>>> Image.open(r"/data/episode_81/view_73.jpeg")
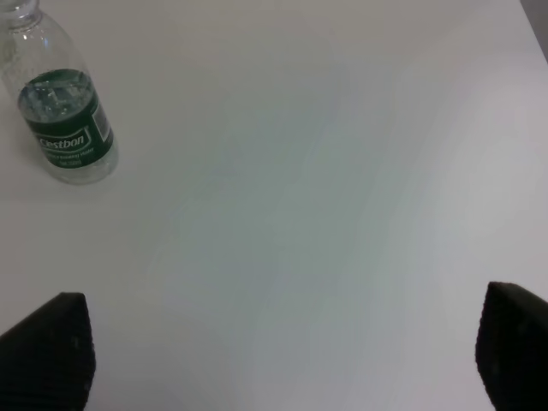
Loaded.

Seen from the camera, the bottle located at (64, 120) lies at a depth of 36.0 centimetres.
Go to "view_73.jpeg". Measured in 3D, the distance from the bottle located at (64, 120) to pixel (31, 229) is 9.6 centimetres.
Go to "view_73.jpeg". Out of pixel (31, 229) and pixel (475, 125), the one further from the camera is pixel (475, 125).
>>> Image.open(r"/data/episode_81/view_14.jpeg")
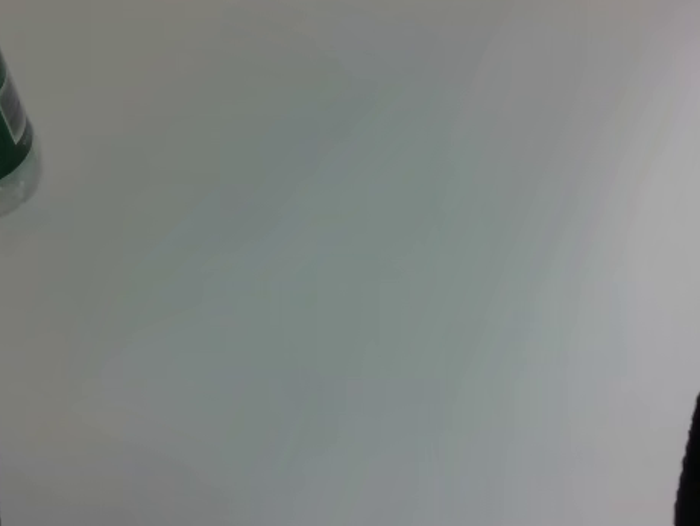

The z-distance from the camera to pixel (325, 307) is 40.8 centimetres.
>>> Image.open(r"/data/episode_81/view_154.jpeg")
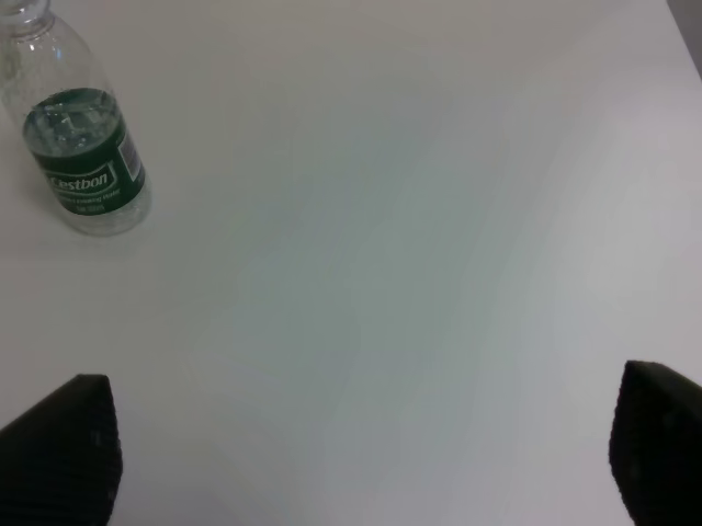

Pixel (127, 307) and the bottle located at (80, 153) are 9.3 centimetres apart.
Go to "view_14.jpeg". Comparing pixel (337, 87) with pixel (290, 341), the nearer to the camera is pixel (290, 341).
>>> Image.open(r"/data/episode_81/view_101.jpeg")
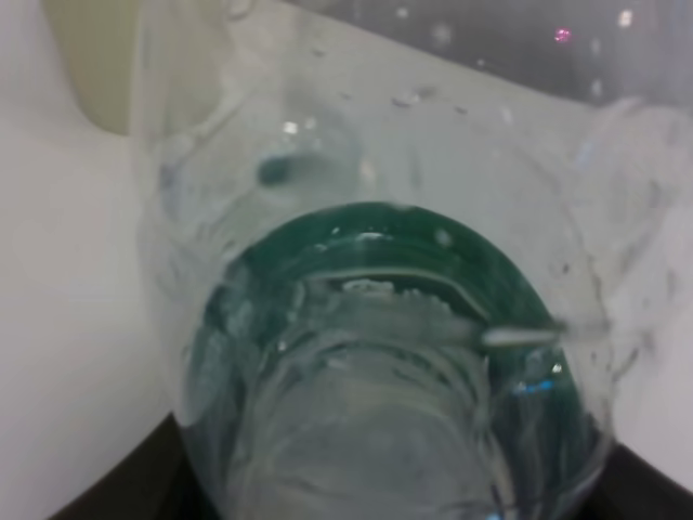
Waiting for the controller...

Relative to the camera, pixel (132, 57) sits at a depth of 23.0 centimetres.
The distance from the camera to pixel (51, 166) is 22.9 centimetres.
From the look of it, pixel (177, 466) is 11.5 centimetres from the camera.
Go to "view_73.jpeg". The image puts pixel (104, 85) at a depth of 50.2 centimetres.
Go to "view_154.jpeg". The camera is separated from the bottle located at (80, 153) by 36.0 centimetres.
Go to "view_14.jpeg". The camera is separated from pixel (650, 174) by 47.0 centimetres.
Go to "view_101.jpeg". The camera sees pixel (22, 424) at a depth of 15.6 centimetres.
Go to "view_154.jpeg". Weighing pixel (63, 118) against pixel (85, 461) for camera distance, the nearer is pixel (85, 461).
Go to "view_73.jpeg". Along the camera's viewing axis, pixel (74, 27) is 55.5 centimetres out.
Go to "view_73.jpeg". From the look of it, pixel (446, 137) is 48.1 centimetres from the camera.
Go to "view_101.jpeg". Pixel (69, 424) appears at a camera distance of 15.7 centimetres.
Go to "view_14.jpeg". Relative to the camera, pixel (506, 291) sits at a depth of 42.0 centimetres.
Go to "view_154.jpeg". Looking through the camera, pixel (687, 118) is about 52.4 centimetres away.
